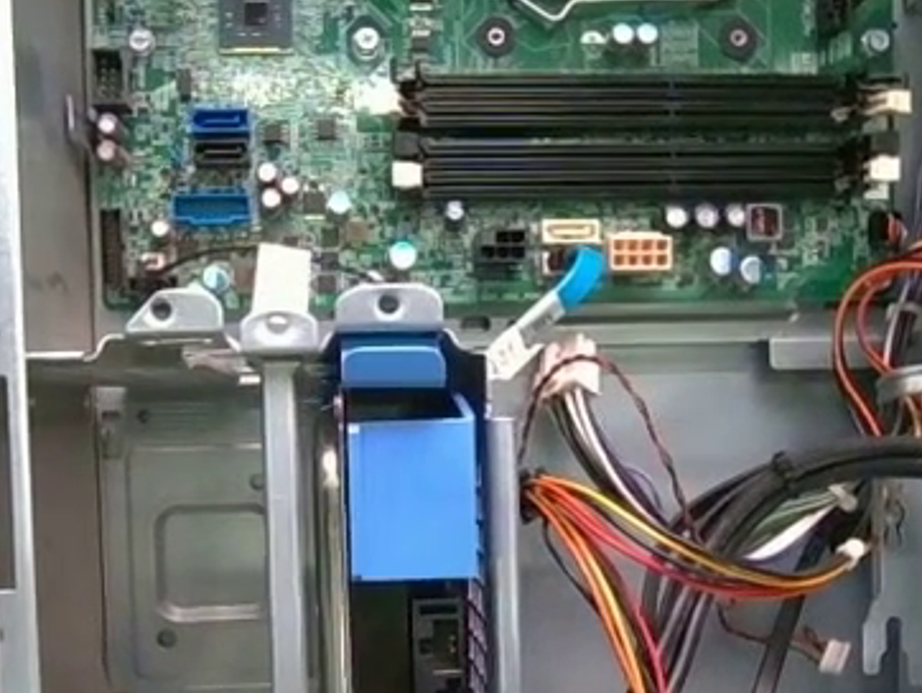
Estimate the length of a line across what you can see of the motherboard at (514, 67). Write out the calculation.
True span ≈ 24.6 cm
Edge pixels: (92, 67), (890, 67)
Span in the image = 890 − 92 = 798 px
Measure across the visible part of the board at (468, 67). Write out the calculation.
True span ≈ 24.6 cm
Edge pixels: (92, 67), (887, 67)
Span in the image = 887 − 92 = 795 px
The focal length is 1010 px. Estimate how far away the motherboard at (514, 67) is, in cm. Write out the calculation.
Depth = focal length × true span / span in the image = 1010 × 24.6 / 798 = 31.1 cm
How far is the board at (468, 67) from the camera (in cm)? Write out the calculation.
Depth = focal length × true span / span in the image = 1010 × 24.6 / 795 = 31.3 cm
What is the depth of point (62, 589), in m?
0.264
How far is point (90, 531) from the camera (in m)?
0.304
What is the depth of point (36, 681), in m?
0.155
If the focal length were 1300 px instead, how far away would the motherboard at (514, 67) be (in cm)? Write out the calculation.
Depth = focal length × true span / span in the image = 1300 × 24.6 / 798 = 40.1 cm
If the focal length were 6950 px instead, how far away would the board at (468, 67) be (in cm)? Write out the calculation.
Depth = focal length × true span / span in the image = 6950 × 24.6 / 795 = 215.1 cm
